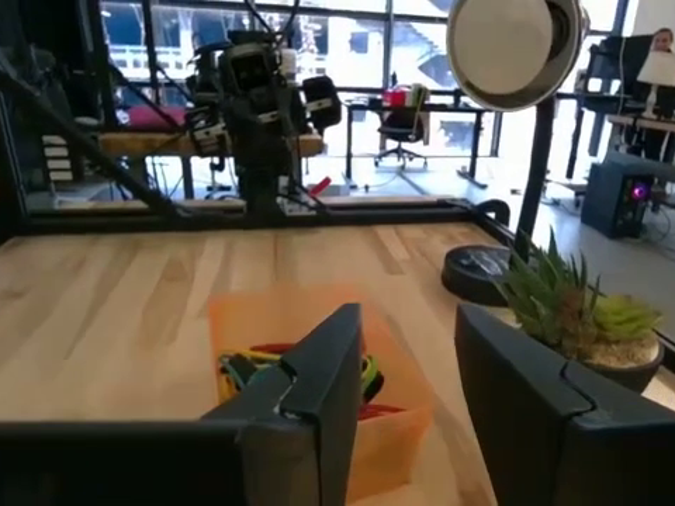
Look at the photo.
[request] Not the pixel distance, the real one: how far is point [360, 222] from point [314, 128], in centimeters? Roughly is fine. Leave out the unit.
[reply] 23
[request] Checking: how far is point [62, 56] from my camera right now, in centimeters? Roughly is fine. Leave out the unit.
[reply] 237
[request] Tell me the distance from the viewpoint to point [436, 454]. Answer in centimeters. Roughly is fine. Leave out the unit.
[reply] 31
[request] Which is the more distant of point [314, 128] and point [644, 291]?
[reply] point [644, 291]
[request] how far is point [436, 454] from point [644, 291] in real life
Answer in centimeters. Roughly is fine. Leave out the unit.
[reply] 269
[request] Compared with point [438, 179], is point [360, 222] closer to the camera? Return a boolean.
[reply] True
